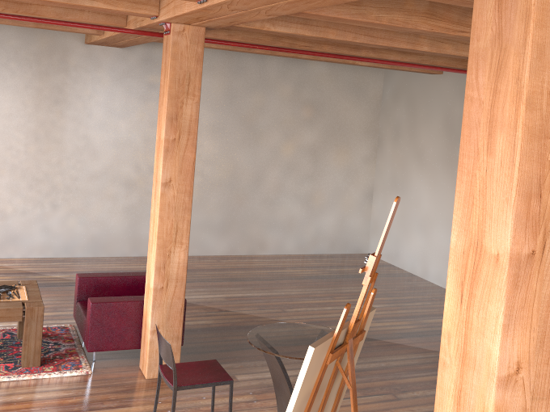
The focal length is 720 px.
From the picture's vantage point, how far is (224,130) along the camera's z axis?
1121 centimetres

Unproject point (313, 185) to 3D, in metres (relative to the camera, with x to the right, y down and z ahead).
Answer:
(0.64, -0.35, 11.93)

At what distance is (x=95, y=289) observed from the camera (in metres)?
7.38

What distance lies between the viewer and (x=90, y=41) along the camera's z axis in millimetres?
9634

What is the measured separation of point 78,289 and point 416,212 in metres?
5.68

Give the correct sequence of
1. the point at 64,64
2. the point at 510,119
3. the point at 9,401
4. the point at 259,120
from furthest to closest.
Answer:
the point at 259,120, the point at 64,64, the point at 9,401, the point at 510,119

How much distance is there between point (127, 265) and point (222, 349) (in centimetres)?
356

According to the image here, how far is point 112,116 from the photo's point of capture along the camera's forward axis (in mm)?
10543

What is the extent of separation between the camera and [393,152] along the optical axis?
11787 mm

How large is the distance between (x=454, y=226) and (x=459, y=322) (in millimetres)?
310

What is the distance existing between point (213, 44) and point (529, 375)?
756 centimetres

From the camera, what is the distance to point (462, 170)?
7.59ft

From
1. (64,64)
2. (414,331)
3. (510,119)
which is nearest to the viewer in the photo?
(510,119)

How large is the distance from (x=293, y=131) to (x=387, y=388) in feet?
19.2

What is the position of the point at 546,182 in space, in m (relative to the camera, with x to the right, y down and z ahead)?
(0.82, -0.07, 2.12)

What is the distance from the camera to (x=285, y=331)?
5.04 metres

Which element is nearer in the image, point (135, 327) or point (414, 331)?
point (135, 327)

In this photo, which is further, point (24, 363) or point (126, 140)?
point (126, 140)

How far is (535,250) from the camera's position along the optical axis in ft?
7.03

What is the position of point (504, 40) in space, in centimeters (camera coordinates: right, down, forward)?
(70, -50, 212)

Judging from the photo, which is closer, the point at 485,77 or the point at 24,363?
the point at 485,77

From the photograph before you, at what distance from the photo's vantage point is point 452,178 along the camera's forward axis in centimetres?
1028

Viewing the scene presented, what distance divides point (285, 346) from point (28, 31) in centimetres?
708
